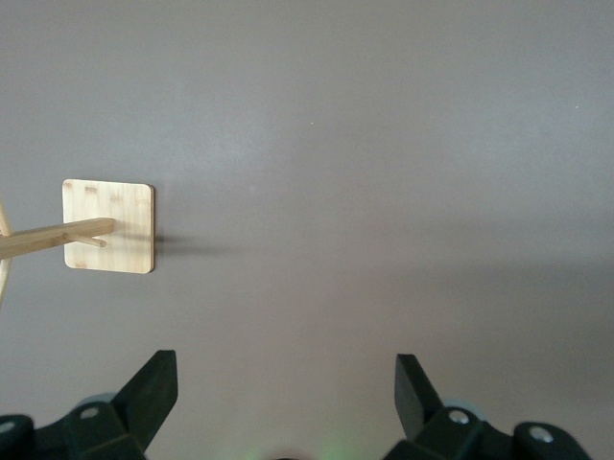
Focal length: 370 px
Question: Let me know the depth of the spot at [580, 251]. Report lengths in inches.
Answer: 24.9

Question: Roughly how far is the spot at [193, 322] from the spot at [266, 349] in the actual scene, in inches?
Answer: 5.6

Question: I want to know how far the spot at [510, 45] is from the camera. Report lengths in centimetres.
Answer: 59.4

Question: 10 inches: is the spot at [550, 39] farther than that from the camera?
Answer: Yes.

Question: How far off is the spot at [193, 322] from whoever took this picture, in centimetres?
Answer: 68.4

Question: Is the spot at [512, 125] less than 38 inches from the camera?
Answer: Yes.

